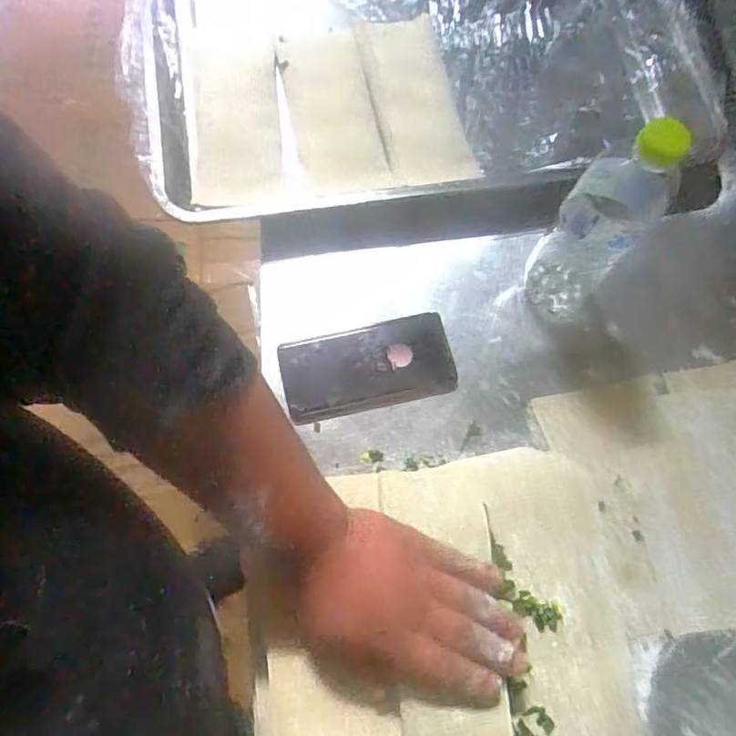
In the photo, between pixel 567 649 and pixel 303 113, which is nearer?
pixel 567 649

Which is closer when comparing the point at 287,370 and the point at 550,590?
the point at 550,590

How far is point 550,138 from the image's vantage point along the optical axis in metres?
0.650

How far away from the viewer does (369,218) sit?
61.3cm

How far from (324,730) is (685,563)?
0.354 metres

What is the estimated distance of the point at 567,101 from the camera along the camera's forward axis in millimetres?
651

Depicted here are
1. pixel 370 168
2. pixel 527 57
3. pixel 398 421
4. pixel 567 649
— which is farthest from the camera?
pixel 527 57

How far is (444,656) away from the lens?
404 mm

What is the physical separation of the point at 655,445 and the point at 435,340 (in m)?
0.236

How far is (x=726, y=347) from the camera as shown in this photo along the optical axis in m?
0.612

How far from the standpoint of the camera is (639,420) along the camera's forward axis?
586 mm

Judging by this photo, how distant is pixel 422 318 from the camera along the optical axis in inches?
23.65

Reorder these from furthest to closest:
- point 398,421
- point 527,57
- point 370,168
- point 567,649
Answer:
1. point 527,57
2. point 370,168
3. point 398,421
4. point 567,649

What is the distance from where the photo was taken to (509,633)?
418mm

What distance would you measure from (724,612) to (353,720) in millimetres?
345

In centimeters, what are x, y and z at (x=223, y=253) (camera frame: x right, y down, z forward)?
(-14.6, -11.6, 60.5)

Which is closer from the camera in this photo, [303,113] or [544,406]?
[544,406]

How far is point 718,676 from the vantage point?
0.475 m

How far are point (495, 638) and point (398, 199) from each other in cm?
41.7

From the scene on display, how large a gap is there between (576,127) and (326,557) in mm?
512

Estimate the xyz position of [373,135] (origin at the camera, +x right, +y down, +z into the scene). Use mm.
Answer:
(6, -256, 659)

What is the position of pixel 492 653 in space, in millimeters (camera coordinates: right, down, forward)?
(84, 194, 407)

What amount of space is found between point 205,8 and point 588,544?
79.4 centimetres
